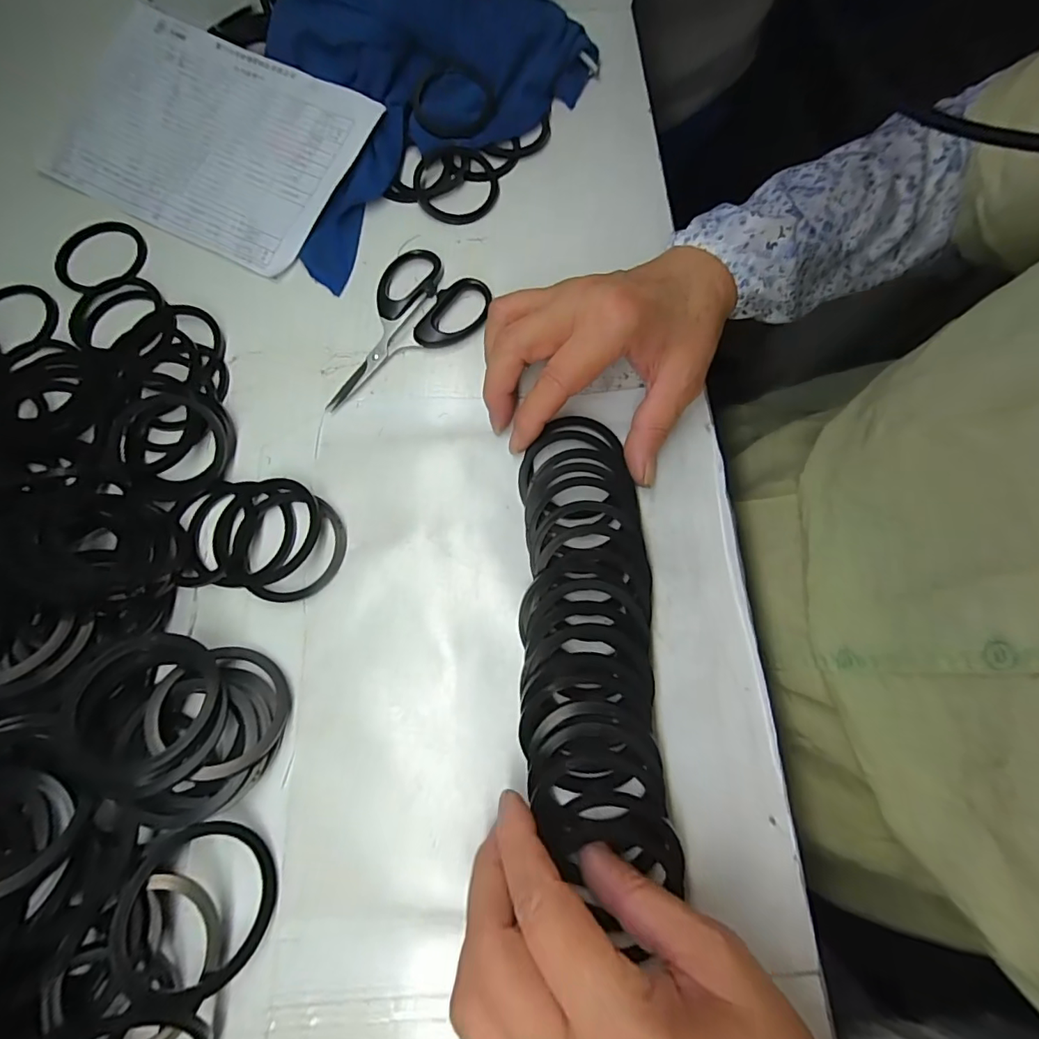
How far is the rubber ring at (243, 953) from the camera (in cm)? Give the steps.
Edge pixels: (199, 822), (198, 1002)
Physical span ≈ 7.1 cm
Span in the image = √((199 − 198)² + (1002 − 822)²) = 180 px
Focal length ≈ 520 px
Depth = focal length × physical span / span in the image = 520 × 7.1 / 180 = 20.5 cm
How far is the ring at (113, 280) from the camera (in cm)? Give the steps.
Edge pixels: (55, 257), (147, 257)
Physical span ≈ 6.1 cm
Span in the image = 147 − 55 = 92 px
Depth = focal length × physical span / span in the image = 520 × 6.1 / 92 = 34.5 cm
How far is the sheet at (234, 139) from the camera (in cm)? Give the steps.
Edge pixels: (94, 76), (336, 189)
Physical span ≈ 18.4 cm
Span in the image = √((336 − 94)² + (189 − 76)²) = 267 px
Depth = focal length × physical span / span in the image = 520 × 18.4 / 267 = 35.8 cm
